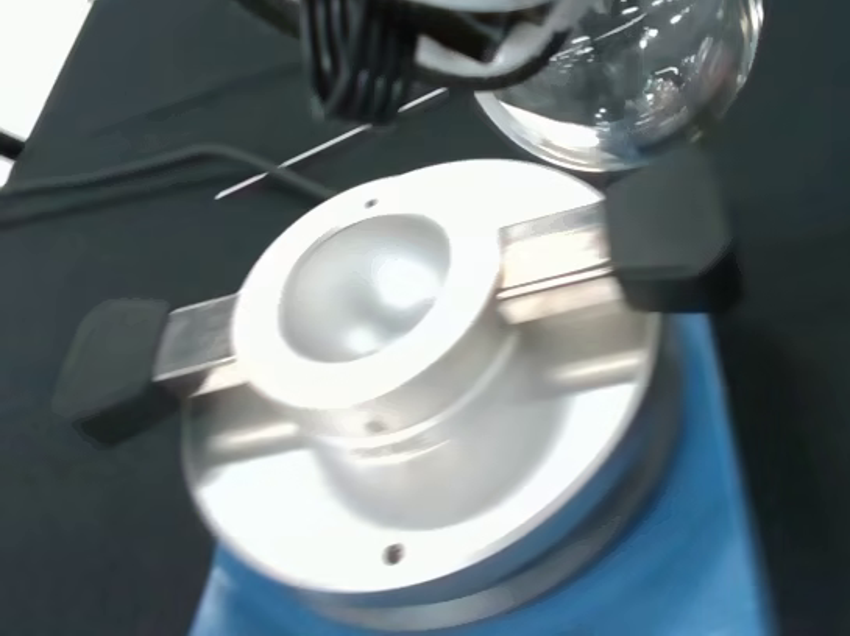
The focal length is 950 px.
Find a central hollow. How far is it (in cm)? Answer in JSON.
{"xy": [362, 289], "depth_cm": 26.3}
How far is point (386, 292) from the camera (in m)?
0.261
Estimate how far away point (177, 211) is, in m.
0.507
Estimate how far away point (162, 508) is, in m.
0.386
